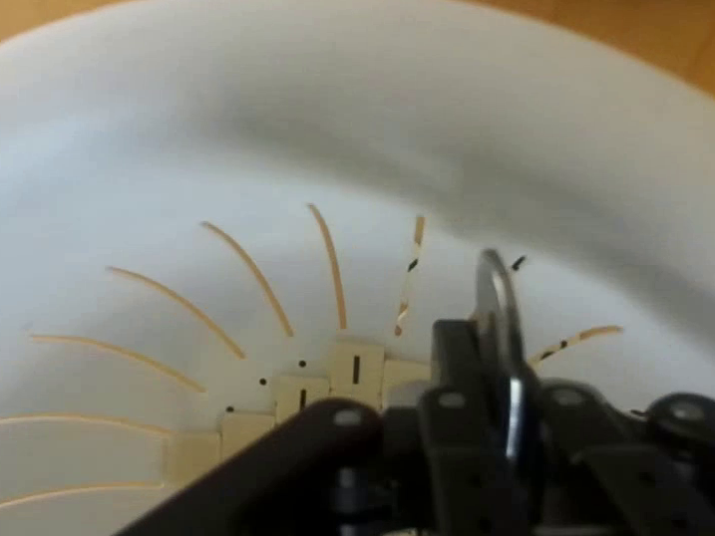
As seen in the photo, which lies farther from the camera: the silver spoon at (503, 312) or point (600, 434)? That's the silver spoon at (503, 312).
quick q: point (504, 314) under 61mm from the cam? no
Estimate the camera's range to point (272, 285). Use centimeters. About 18.7cm from the camera.
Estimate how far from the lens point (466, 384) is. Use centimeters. Maybe 13.5cm.
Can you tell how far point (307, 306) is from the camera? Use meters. Maybe 0.189m.
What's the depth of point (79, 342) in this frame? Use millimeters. That's 188mm.
